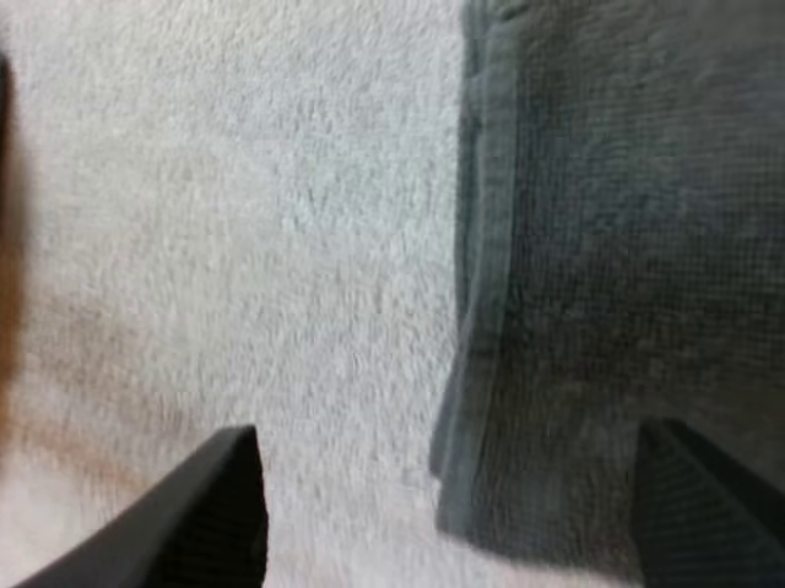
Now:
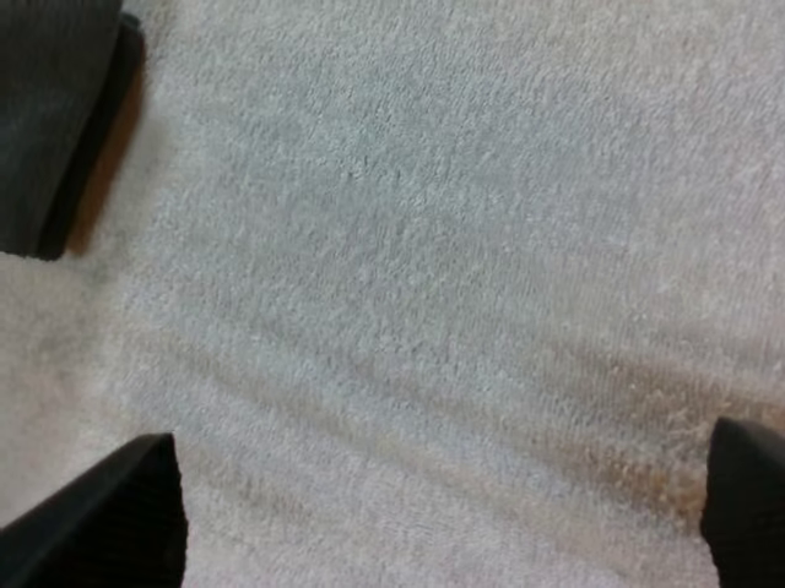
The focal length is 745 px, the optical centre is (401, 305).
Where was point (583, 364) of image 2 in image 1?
hidden
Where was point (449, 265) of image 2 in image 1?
[457, 344]
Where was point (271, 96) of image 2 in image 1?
[171, 117]
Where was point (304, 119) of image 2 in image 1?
[219, 145]
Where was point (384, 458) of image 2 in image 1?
out of view
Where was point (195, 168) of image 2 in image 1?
[102, 232]
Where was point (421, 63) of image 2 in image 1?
[358, 32]
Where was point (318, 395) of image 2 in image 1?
[312, 542]
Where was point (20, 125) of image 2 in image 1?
out of view
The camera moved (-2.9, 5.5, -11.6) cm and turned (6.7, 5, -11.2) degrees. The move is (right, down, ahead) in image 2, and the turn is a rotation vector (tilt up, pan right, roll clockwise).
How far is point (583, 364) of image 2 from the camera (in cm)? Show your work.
Match in image 1: hidden, so can't triangulate
Depth: about 29.3 cm
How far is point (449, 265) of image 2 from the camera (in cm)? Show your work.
Match in image 1: (457, 344)
Lens distortion: small
Corrected for the turn = (457, 344) rotated by (-6.7, -5, 11.2) degrees = (375, 436)
Disparity in y = 436 - 265 = 171 px
Pixels from centre = 436 - 305 = 131 px
Depth = (focal length * move down - pixels from centre * move ahead) / disparity = (745 * 5.5 - 131 * (-11.6)) / 171 = (4097.5 - (-1519.6)) / 171 = 5617.1 / 171 = 32.8 cm
